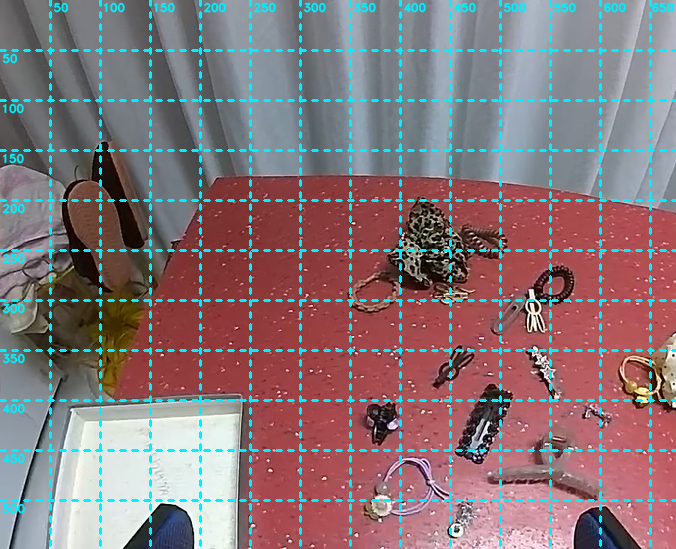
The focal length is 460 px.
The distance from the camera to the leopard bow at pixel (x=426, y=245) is 51 cm.
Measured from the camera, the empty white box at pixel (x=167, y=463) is 40 cm away.
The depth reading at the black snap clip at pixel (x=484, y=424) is 39 cm.
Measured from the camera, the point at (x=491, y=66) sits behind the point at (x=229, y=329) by 18 cm.
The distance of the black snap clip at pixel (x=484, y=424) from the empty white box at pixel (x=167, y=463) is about 31 cm.
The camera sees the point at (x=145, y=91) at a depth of 85 cm.
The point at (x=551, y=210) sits 60 cm from the camera.
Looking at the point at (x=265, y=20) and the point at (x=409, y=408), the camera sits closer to the point at (x=409, y=408).
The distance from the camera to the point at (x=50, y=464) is 99 cm.
